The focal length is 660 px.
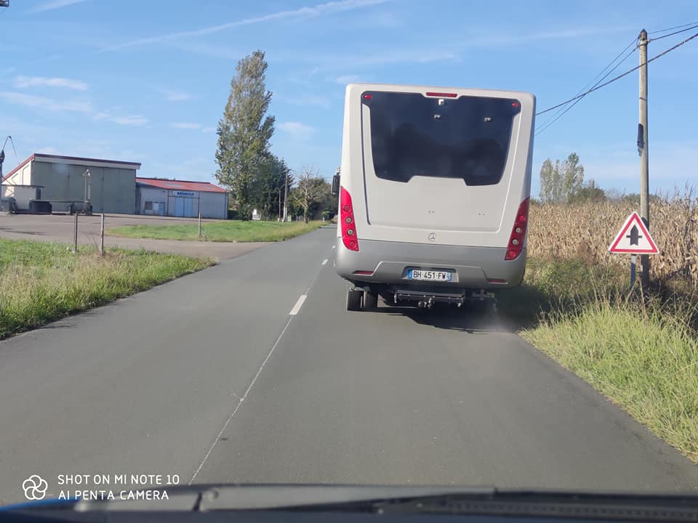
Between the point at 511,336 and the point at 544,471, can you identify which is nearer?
the point at 544,471

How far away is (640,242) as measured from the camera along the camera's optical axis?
417 inches

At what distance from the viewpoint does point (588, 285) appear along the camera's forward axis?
527 inches

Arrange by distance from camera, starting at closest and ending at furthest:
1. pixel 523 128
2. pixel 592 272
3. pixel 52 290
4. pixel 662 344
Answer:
pixel 662 344, pixel 523 128, pixel 52 290, pixel 592 272

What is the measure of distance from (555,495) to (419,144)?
659 cm

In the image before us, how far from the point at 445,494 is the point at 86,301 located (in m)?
9.56

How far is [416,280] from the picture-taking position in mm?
8883

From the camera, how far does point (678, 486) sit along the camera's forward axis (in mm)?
4082

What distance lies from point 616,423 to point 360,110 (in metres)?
5.13

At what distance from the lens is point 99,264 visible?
561 inches

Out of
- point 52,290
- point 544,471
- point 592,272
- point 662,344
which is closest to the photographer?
point 544,471

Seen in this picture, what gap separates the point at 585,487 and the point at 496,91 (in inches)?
234

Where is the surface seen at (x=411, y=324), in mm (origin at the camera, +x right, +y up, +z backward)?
(942, -953, -10070)

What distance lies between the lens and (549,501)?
8.54 feet

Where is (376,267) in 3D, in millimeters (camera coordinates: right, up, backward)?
(374, -83, -8875)

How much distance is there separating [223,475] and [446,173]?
5.74 m

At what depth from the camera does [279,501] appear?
2600mm

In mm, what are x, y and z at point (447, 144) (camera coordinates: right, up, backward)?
(1302, 1542, -8781)

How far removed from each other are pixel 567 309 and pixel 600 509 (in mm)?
8886

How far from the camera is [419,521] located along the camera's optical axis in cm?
239

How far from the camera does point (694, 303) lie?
12.4 metres

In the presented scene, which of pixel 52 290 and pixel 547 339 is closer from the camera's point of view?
pixel 547 339
